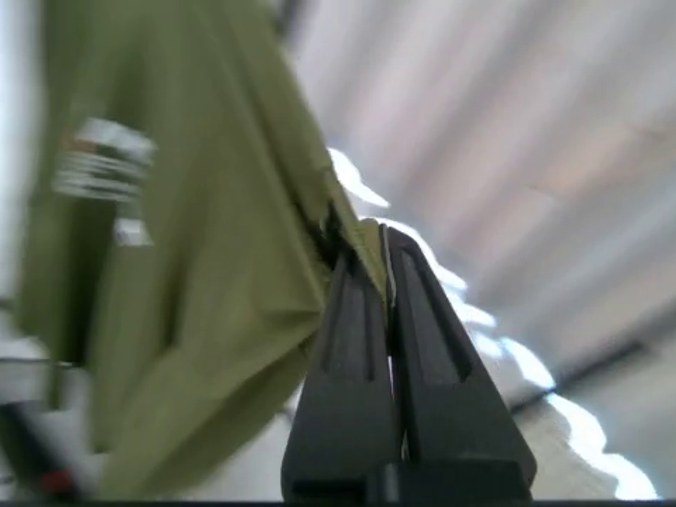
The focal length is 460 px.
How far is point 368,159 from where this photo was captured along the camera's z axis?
158.7 centimetres

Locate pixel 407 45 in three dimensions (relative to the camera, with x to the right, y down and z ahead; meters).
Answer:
(0.205, -0.610, 1.327)

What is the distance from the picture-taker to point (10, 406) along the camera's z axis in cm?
65.8

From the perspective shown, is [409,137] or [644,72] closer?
[644,72]

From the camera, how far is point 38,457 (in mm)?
629

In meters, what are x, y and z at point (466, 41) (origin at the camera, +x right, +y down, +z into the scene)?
(0.344, -0.566, 1.204)

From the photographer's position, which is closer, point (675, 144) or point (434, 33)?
point (675, 144)

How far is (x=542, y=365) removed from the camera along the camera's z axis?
141.1 centimetres

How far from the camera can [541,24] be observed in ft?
3.50

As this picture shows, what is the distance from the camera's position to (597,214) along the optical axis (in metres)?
1.12

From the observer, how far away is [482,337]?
4.725ft

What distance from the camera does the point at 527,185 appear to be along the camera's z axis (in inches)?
48.63

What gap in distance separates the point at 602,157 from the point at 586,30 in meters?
0.29

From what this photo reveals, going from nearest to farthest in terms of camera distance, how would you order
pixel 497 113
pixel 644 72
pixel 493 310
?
pixel 644 72 < pixel 497 113 < pixel 493 310

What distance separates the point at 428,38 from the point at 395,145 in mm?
340

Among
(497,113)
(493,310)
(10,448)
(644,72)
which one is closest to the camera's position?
(10,448)

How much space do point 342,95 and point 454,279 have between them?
2.399 ft

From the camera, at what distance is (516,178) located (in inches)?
49.23

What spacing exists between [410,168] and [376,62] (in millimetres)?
347

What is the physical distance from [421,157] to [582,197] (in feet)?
1.57

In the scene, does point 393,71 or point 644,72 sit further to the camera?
point 393,71

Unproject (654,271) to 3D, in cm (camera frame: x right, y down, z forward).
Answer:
(76.7, 4.3, 108.8)

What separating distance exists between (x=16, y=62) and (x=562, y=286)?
176.1cm
